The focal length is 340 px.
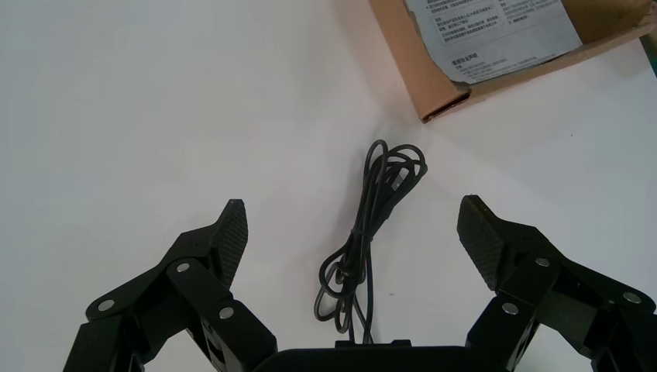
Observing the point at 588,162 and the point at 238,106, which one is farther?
the point at 588,162

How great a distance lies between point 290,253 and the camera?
205 millimetres

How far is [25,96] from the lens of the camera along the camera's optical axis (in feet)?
0.584

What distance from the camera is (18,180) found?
173 mm

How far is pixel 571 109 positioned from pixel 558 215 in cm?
9.3

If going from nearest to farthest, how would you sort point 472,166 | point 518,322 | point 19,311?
1. point 518,322
2. point 19,311
3. point 472,166

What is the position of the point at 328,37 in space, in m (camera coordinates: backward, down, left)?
(-0.230, -0.104, 0.002)

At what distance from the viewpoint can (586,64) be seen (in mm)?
295

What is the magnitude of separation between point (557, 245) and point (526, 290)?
0.220 meters

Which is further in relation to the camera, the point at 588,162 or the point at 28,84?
the point at 588,162

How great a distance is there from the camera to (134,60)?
0.639 ft

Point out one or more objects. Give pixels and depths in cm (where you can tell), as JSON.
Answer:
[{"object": "thin cord", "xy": [371, 225]}, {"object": "sheet", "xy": [497, 39], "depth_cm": 26.4}]

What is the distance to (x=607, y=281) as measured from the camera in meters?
0.092

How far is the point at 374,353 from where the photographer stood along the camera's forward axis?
0.066 meters

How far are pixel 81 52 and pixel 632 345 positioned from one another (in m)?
0.261

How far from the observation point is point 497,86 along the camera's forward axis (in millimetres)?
199

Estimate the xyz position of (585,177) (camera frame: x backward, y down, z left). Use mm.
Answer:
(-278, -10, -212)

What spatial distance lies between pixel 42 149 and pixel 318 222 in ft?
0.508
